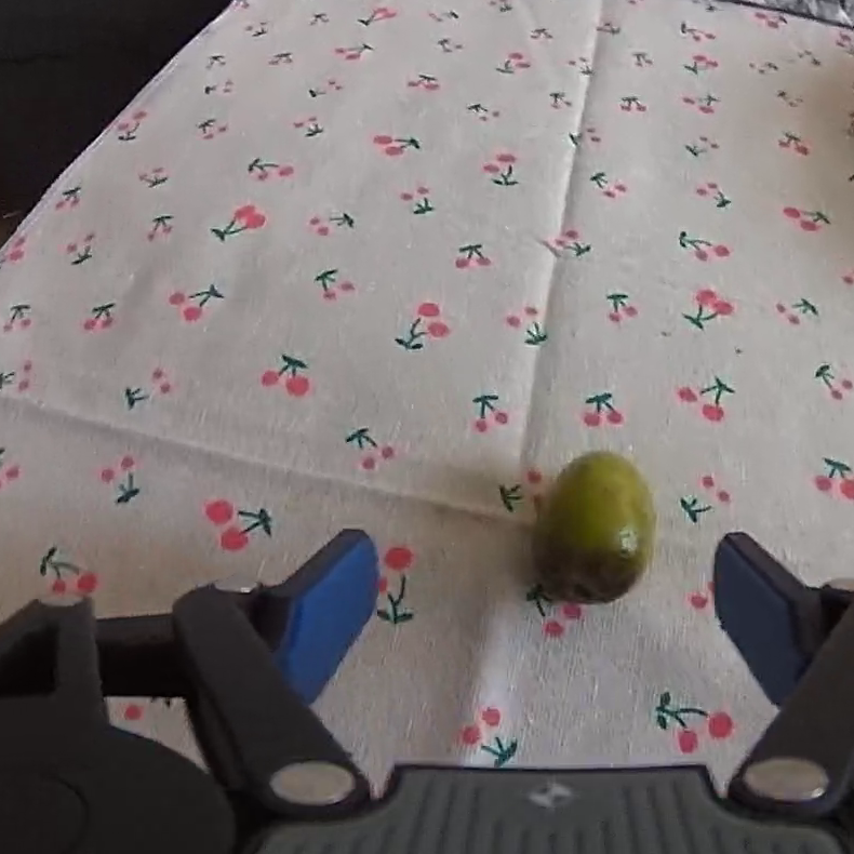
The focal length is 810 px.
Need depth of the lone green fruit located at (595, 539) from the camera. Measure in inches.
Roughly 6.7 in from the viewpoint.
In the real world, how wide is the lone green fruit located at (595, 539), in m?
0.027 m wide.
